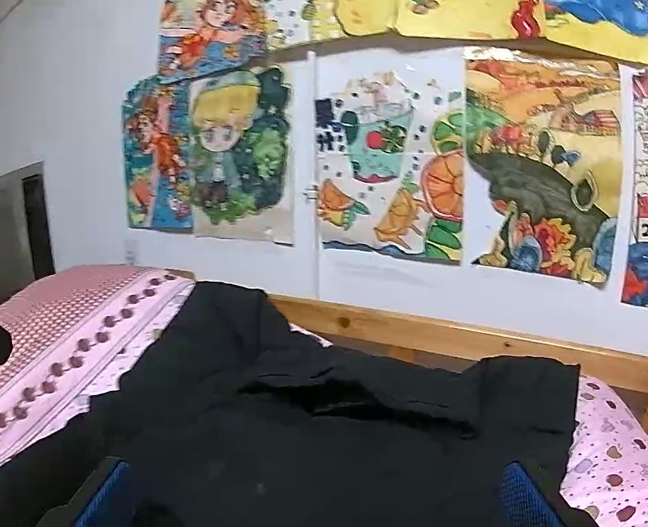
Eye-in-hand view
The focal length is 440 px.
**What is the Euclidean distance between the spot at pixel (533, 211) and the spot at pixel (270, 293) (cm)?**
The actual distance between the spot at pixel (533, 211) and the spot at pixel (270, 293) is close to 52.7 cm.

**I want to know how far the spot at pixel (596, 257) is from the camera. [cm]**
The depth at the spot at pixel (596, 257) is 59.0 cm.

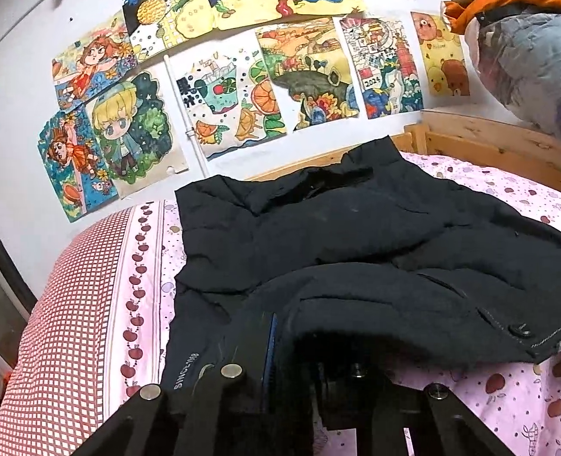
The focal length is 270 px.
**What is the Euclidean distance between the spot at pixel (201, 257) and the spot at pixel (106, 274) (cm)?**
The actual distance between the spot at pixel (201, 257) and the spot at pixel (106, 274) is close to 15.7 cm.

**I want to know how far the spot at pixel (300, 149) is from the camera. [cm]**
The depth at the spot at pixel (300, 149) is 80.9 cm.

